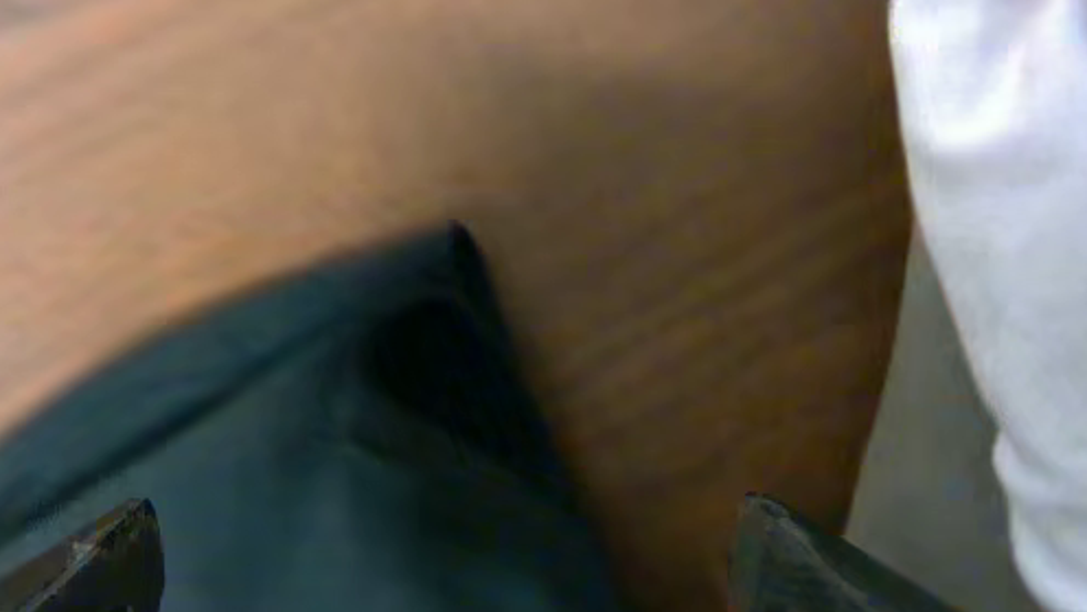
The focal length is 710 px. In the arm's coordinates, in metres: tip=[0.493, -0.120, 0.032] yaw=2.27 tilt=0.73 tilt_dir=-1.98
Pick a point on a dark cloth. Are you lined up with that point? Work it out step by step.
Dark cloth: pixel (318, 422)
Spot straight below the gripper: (523, 526)
Gap right in the image ≈ -0.045 m
Gap up in the image ≈ 0.020 m
Image right, in the arm's axes = (cos(yaw), sin(yaw)) = (cos(2.27), sin(2.27)) = (-0.644, 0.765)
Image up, in the arm's axes = (-sin(yaw), cos(yaw)) = (-0.765, -0.644)
Move = gap right · image right + gap up · image up = -0.045 · (-0.644, 0.765) + 0.020 · (-0.765, -0.644) = (0.014, -0.047) m
Target = tip + move = (0.493, -0.120) + (0.014, -0.047) = (0.507, -0.167) m
Length of the move = √(0.014² + (-0.047)²) = 0.049 m
Lined up (within 0.02 m)? 0.049 ≥ 0.02, so no
